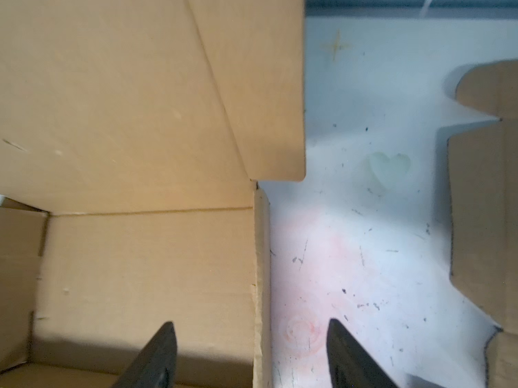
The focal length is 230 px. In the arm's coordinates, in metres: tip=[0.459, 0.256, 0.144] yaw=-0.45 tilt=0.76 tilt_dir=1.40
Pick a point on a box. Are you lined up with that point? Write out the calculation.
Box: pixel (110, 103)
Where the gripper would land, going straight down: (280, 295)
Gap right in the picture ≈ -0.064 m
Gap up in the picture ≈ 0.098 m
Picture right, in the arm's axes = (cos(yaw), sin(yaw)) = (cos(-0.45), sin(-0.45)) = (0.900, -0.435)
Picture up, in the arm's axes = (-sin(yaw), cos(yaw)) = (0.435, 0.900)
Move = gap right · picture right + gap up · picture up = -0.064 · (0.900, -0.435) + 0.098 · (0.435, 0.900) = (-0.015, 0.116) m
Goal = tip + move = (0.459, 0.256) + (-0.015, 0.116) = (0.444, 0.372) m
Distance to move = √((-0.015)² + 0.116²) = 0.117 m
Lined up (within 0.02 m)? 0.117 ≥ 0.02, so no
